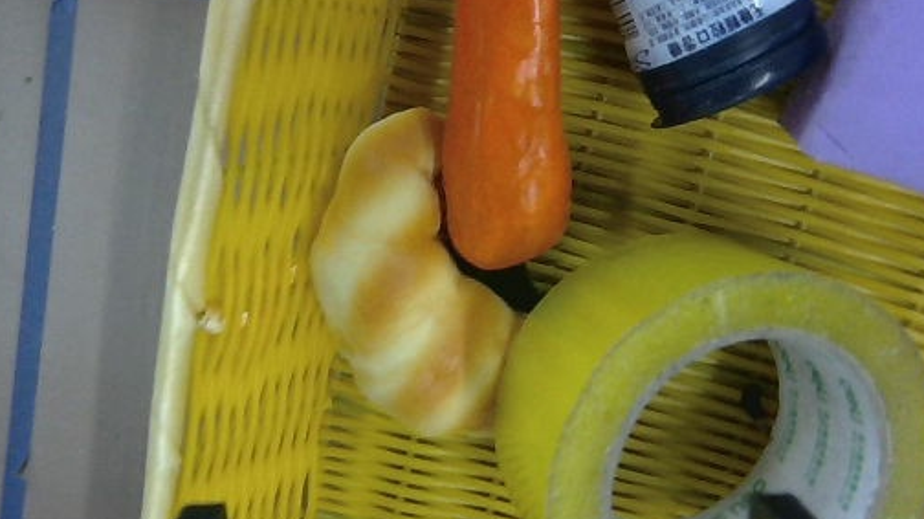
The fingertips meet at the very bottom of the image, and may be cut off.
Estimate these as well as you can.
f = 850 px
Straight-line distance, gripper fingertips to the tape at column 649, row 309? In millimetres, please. I estimate 73 millimetres.
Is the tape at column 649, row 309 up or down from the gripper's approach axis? It's up.
